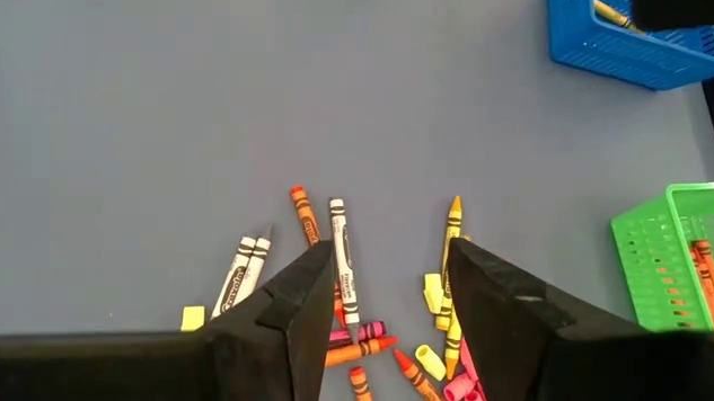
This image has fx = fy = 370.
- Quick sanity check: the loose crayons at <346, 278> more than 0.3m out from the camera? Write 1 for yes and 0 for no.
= 0
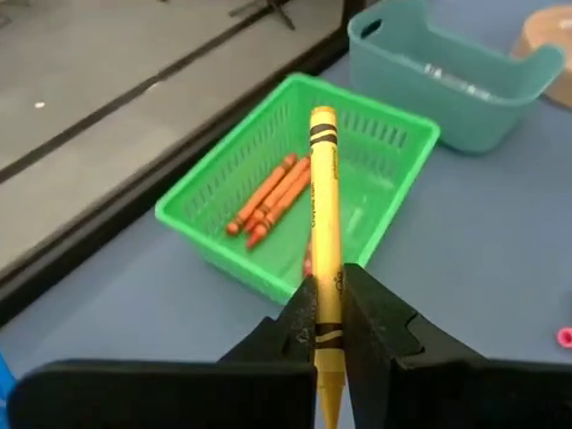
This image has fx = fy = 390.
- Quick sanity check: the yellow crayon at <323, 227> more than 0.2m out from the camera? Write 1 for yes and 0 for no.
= 0
